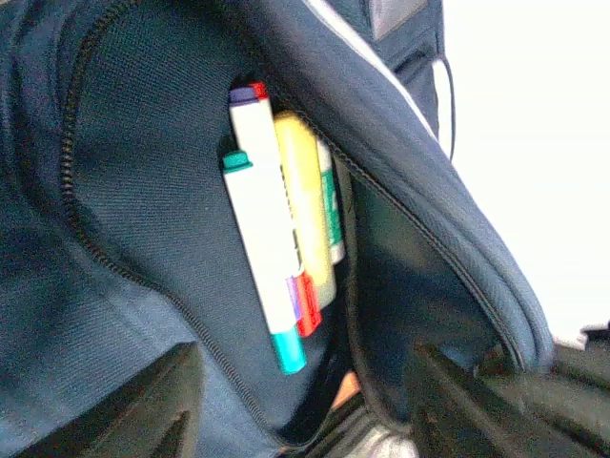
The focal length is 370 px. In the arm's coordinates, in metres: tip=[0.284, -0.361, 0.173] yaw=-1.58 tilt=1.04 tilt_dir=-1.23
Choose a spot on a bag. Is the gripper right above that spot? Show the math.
Bag: at (124, 261)
Spot straight below the gripper: (146, 317)
Offset right in the picture ≈ -0.007 m
Offset up in the picture ≈ 0.021 m
Picture right, in the arm's axes = (cos(yaw), sin(yaw)) = (cos(-1.58), sin(-1.58)) = (-0.009, -1.000)
Picture up, in the arm's axes = (-sin(yaw), cos(yaw)) = (1.000, -0.009)
Move = offset right · picture right + offset up · picture up = -0.007 · (-0.009, -1.000) + 0.021 · (1.000, -0.009) = (0.021, 0.007) m
Goal = tip + move = (0.284, -0.361) + (0.021, 0.007) = (0.305, -0.354) m
Distance to move = √(0.021² + 0.007²) = 0.022 m
Lined up (within 0.02 m)? 0.022 ≥ 0.02, so no
